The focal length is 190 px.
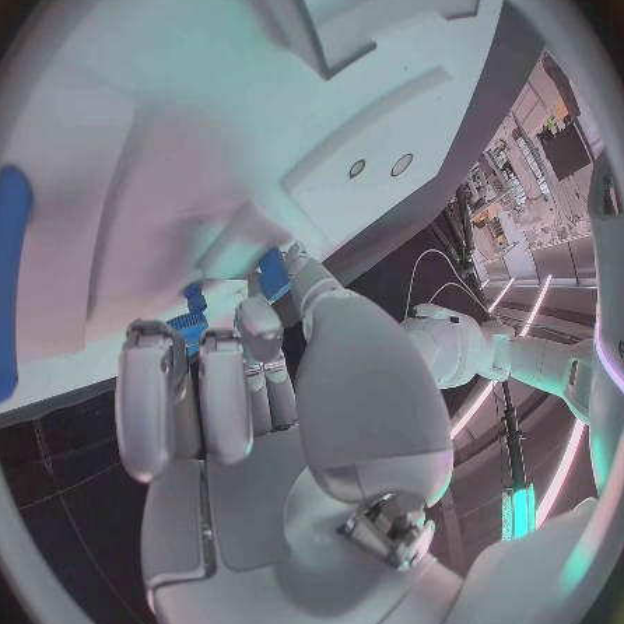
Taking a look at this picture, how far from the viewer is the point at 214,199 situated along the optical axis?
0.074m

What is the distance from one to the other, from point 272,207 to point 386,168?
88 mm

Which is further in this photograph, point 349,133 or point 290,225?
point 290,225

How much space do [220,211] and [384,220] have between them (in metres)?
0.231

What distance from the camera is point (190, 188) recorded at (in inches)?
2.39

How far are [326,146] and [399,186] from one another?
11.3 centimetres

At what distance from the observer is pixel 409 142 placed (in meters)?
0.100

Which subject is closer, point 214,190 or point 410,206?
point 214,190

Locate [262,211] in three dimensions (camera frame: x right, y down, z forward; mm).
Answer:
(-28, -46, 100)

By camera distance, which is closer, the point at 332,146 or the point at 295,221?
the point at 332,146

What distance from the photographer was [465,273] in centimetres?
54.2

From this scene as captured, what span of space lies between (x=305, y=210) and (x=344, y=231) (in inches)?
3.26

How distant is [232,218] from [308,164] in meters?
0.046

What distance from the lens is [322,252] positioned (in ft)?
0.706

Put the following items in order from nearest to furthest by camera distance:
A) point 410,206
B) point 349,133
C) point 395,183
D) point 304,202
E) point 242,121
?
point 242,121
point 349,133
point 304,202
point 395,183
point 410,206

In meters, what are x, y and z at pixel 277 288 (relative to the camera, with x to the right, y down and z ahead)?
(-0.023, -0.012, 0.124)

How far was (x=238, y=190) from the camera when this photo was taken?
7.9cm

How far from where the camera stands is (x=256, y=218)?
0.329 ft

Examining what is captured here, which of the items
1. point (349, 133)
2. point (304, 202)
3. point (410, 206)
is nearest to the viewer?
point (349, 133)

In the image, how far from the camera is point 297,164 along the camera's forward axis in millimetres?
86

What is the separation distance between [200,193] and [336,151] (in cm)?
6.7

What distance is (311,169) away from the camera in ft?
0.288

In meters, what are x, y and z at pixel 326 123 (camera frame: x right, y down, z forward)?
(0.008, -0.070, 0.071)
